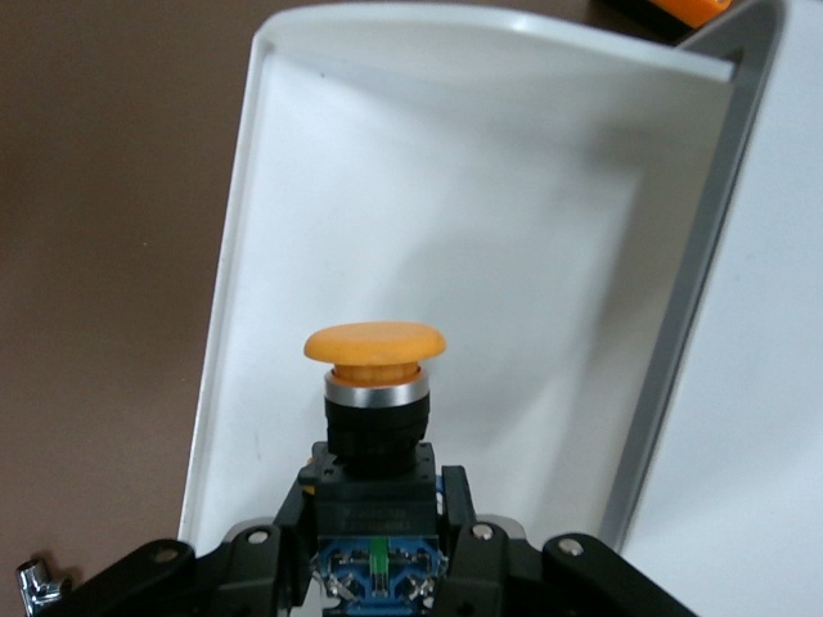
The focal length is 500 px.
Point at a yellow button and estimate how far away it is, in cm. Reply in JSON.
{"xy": [373, 352], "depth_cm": 13.0}
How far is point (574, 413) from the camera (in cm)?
20.9
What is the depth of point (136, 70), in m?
0.376
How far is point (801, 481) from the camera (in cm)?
13.4
